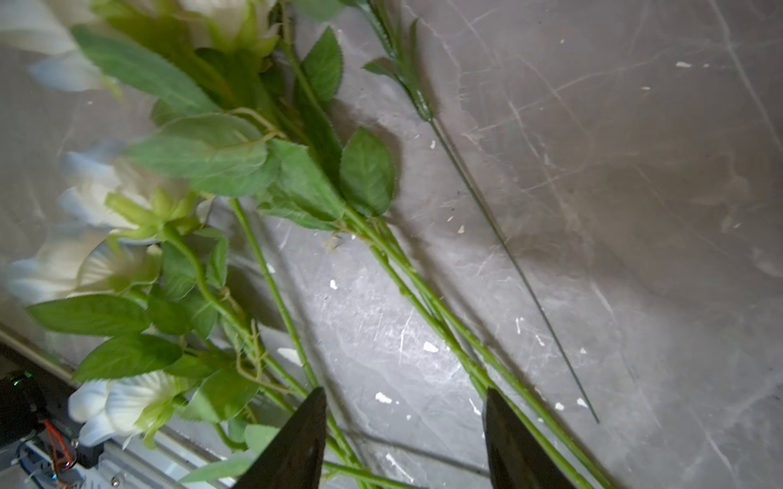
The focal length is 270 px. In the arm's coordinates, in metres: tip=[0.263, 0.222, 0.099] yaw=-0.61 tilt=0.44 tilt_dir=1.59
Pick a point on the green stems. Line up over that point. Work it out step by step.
Green stems: at (440, 313)
Going straight down, the gripper lands at: (435, 319)
Error right in the image ≈ 0.002 m
Error up in the image ≈ 0.002 m
Image right, in the arm's axes = (cos(yaw), sin(yaw)) = (cos(-0.61), sin(-0.61)) = (0.820, -0.573)
Image up, in the arm's axes = (-sin(yaw), cos(yaw)) = (0.573, 0.820)
Move = error right × image right + error up × image up = 0.002 × (0.820, -0.573) + 0.002 × (0.573, 0.820) = (0.003, 0.000) m
New position = tip + move = (0.263, 0.222) + (0.003, 0.000) = (0.266, 0.222) m
Length of the move = √(0.003² + 0.000²) = 0.003 m
Lined up to begin with (within 0.02 m)? 0.003 < 0.02, so yes
